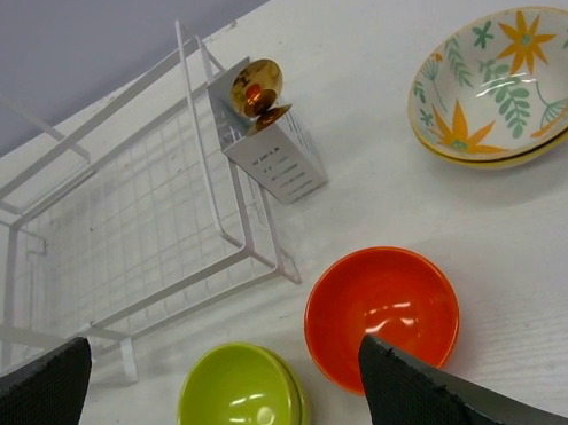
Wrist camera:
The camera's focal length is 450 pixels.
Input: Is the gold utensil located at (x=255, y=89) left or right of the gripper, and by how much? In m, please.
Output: right: 0.018 metres
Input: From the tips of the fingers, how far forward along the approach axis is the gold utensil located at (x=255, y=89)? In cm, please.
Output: 21.0 centimetres
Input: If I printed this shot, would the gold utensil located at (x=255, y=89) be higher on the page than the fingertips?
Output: yes
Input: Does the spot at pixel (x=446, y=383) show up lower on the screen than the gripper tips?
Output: yes
